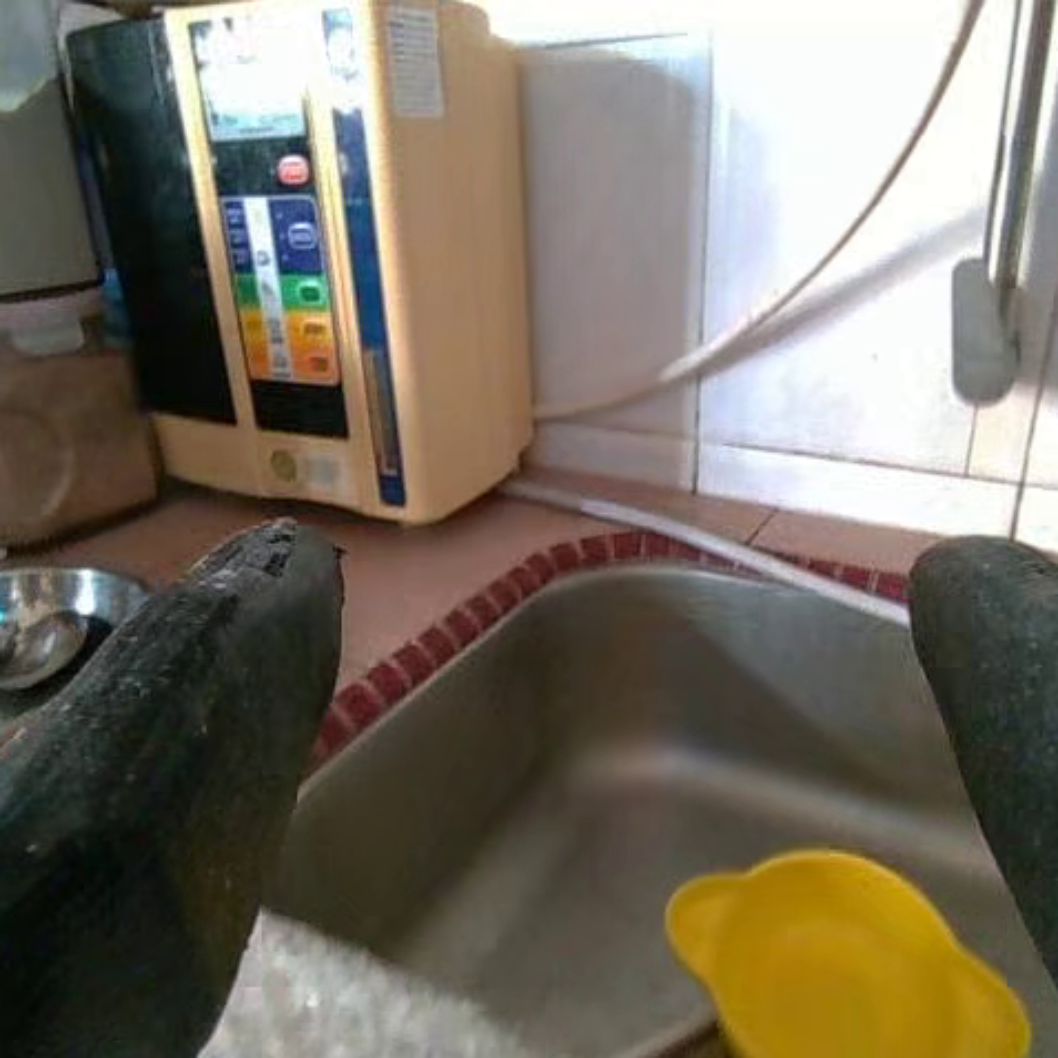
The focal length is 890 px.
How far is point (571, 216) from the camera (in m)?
0.570
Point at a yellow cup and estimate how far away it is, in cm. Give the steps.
Location: (846, 979)
Opposite edges: (675, 953), (972, 953)
Apparent span = 972 − 675 = 297 px
Actual span ≈ 13.2 cm
Depth = focal length × actual span ÷ apparent span = 890 × 13.2 ÷ 297 = 39.6 cm
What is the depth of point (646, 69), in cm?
51.8
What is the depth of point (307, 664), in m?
0.085
